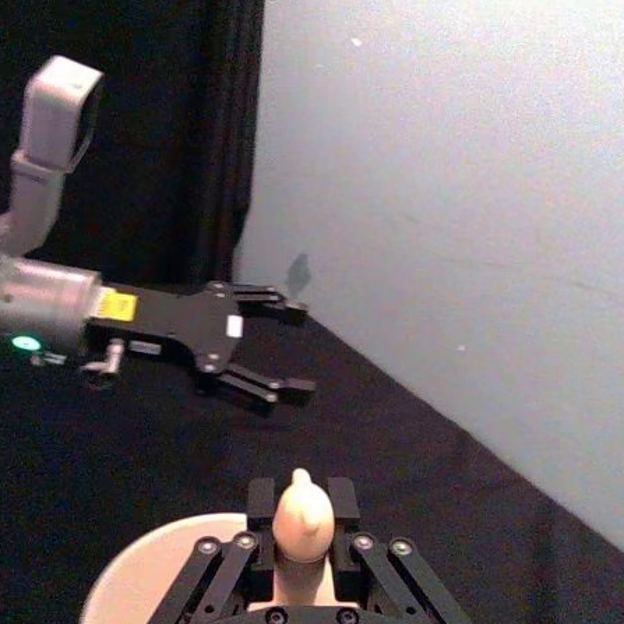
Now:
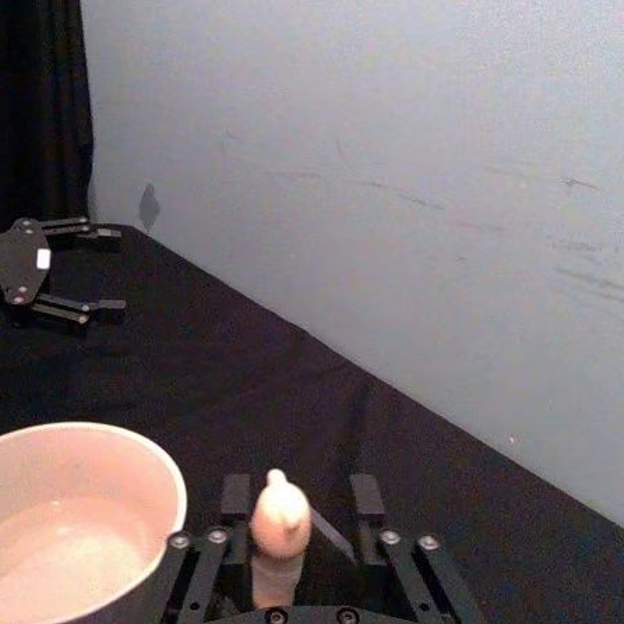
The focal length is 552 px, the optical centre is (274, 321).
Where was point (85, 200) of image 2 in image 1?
[231, 261]
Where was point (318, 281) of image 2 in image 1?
[491, 380]
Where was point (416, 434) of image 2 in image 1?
[618, 586]
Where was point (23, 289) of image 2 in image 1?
[214, 357]
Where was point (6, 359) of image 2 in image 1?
[161, 416]
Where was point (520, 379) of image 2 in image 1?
out of view
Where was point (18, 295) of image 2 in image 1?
[210, 362]
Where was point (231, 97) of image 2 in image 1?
[411, 176]
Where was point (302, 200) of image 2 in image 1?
[483, 290]
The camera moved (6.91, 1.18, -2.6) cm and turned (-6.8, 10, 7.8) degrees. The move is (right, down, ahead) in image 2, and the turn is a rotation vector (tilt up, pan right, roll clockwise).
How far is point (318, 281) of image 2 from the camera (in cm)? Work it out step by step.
In image 1: (491, 380)
Lens distortion: small
Without the rotation = (491, 380) rotated by (6.8, -10, -7.8) degrees = (387, 291)
Shift in x = 387 - 318 = 69 px
Pixels from centre = 387 - 274 = 113 px
Depth = (focal length * move right - pixels from centre * move ahead) / shift = (552 * 6.91 - 113 * (-2.6)) / 69 = (3814.32 - (-293.8)) / 69 = 4108.12 / 69 = 59.5 cm
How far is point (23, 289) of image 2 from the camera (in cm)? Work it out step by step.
In image 1: (214, 357)
Lens distortion: small
Without the rotation = (214, 357) rotated by (6.8, -10, -7.8) degrees = (115, 306)
Shift in x = 115 - 23 = 92 px
Pixels from centre = 115 - 274 = -159 px
Depth = (focal length * move right - pixels from centre * move ahead) / shift = (552 * 6.91 - (-159) * (-2.6)) / 92 = (3814.32 - 413.4) / 92 = 3400.92 / 92 = 37.0 cm
